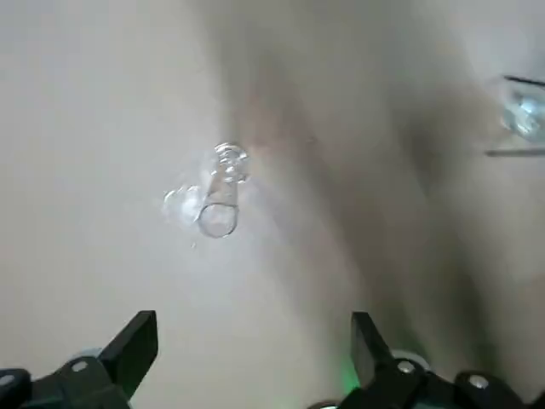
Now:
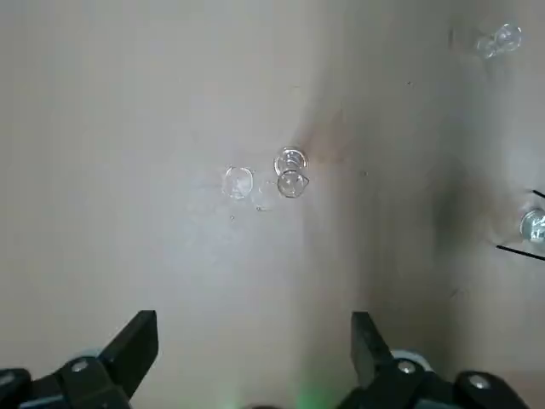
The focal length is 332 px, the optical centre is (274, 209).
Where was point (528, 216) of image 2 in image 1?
[507, 107]
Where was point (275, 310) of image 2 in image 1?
[282, 316]
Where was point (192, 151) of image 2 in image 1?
[114, 195]
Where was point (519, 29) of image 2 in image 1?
out of view
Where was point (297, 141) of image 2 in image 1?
[225, 133]
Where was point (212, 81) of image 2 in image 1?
[96, 108]
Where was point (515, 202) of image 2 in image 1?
[489, 98]
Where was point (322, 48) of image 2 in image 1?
[203, 15]
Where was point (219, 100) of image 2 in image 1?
[115, 126]
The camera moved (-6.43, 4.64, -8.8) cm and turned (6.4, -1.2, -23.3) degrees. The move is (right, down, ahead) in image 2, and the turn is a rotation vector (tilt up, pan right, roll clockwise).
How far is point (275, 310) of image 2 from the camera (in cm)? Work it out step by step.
Same point in image 1: (282, 316)
Lens distortion: small
Without the rotation = (282, 316) rotated by (-6.4, 1.2, 23.3) degrees = (237, 353)
Shift in y = 353 - 310 = 43 px
Pixels from centre = 353 - 209 = 144 px
Depth = (focal length * move down - pixels from centre * move ahead) / shift = (332 * 4.64 - 144 * (-8.8)) / 43 = (1540.48 - (-1267.2)) / 43 = 2807.68 / 43 = 65.3 cm
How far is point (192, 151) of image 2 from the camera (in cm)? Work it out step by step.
Same point in image 1: (114, 195)
Lens distortion: small
Without the rotation = (114, 195) rotated by (-6.4, 1.2, 23.3) degrees = (135, 171)
Shift in x = 135 - 192 = -57 px
Pixels from centre = 135 - 274 = -139 px
Depth = (focal length * move right - pixels from centre * move ahead) / shift = (332 * (-6.43) - (-139) * (-8.8)) / (-57) = (-2134.76 - 1223.2) / (-57) = -3357.96 / (-57) = 58.9 cm
